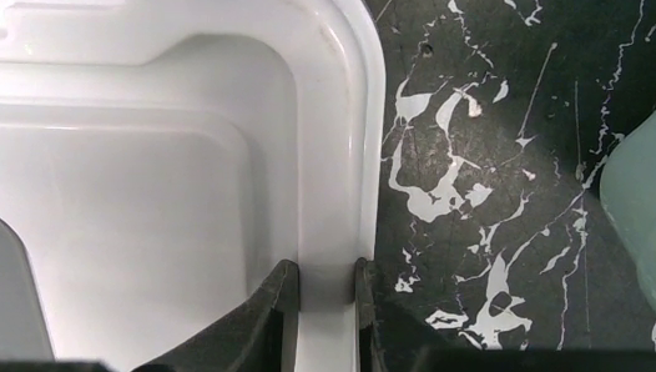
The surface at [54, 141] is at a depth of 13.7 centimetres.
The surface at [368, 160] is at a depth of 14.0 centimetres.
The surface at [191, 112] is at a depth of 13.5 centimetres.
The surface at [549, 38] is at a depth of 13.8 centimetres.
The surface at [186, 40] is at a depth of 12.6 centimetres.
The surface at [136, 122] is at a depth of 13.5 centimetres.
